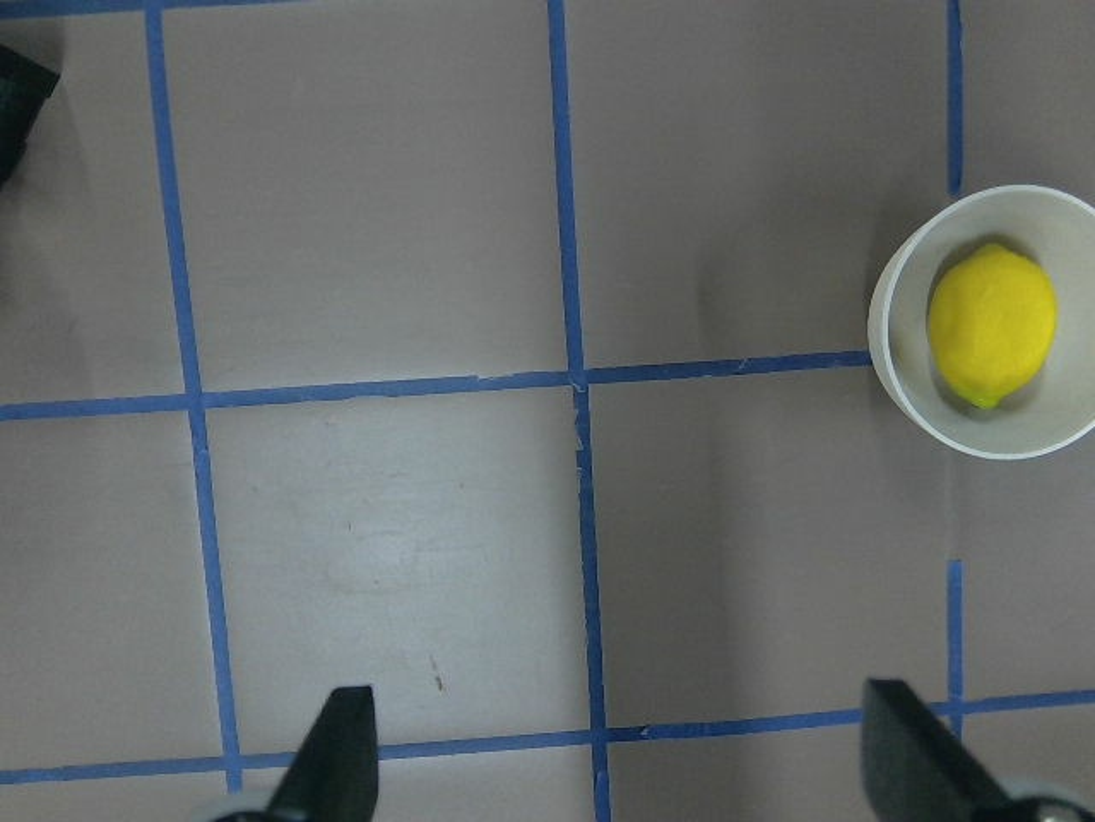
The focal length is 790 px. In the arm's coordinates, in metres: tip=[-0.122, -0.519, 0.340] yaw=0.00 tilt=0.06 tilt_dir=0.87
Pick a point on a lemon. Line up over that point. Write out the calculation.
Lemon: pixel (994, 303)
Spot straight below the gripper: (554, 470)
Gap right in the image ≈ 0.248 m
Gap up in the image ≈ 0.096 m
Image right, in the arm's axes = (cos(yaw), sin(yaw)) = (cos(0.00), sin(0.00)) = (1.000, 0.000)
Image up, in the arm's axes = (-sin(yaw), cos(yaw)) = (0.000, 1.000)
Move = gap right · image right + gap up · image up = 0.248 · (1.000, 0.000) + 0.096 · (0.000, 1.000) = (0.248, 0.096) m
New position = tip + move = (-0.122, -0.519) + (0.248, 0.096) = (0.126, -0.423) m
Distance to move = √(0.248² + 0.096²) = 0.266 m
Lined up already (within 0.02 m)? 0.266 ≥ 0.02, so no
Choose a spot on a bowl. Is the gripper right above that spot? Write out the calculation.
Bowl: pixel (1044, 223)
Spot straight below the gripper: (554, 470)
Gap right in the image ≈ 0.282 m
Gap up in the image ≈ 0.142 m
Image right, in the arm's axes = (cos(yaw), sin(yaw)) = (cos(0.00), sin(0.00)) = (1.000, 0.000)
Image up, in the arm's axes = (-sin(yaw), cos(yaw)) = (0.000, 1.000)
Move = gap right · image right + gap up · image up = 0.282 · (1.000, 0.000) + 0.142 · (0.000, 1.000) = (0.282, 0.142) m
New position = tip + move = (-0.122, -0.519) + (0.282, 0.142) = (0.160, -0.377) m
Distance to move = √(0.282² + 0.142²) = 0.316 m
Lined up (within 0.02 m)? 0.316 ≥ 0.02, so no
